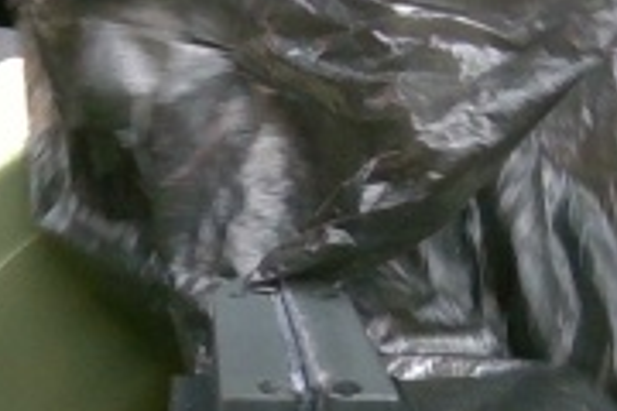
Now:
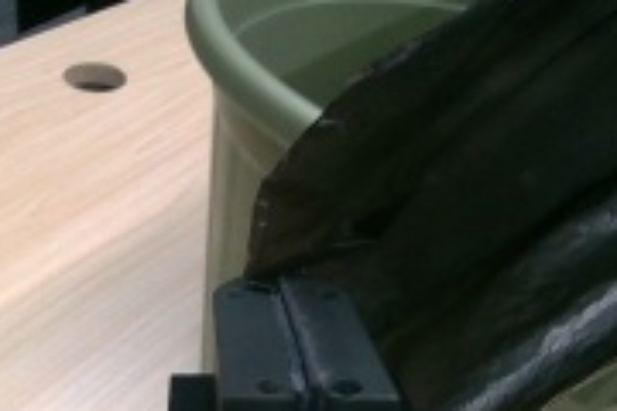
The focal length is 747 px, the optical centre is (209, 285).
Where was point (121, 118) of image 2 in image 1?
out of view
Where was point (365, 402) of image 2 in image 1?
on the gripper
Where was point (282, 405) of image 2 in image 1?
on the gripper
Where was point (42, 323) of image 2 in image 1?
out of view
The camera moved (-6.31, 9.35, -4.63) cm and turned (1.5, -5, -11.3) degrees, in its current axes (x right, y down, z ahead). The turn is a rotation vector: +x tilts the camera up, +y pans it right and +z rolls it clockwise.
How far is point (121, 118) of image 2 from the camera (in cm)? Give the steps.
Match in image 1: out of view, so can't triangulate
Estimated depth ≈ 54.7 cm
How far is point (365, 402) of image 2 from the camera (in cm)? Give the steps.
Match in image 1: it moves with the camera, so can't triangulate
Estimated depth ≈ 8.0 cm
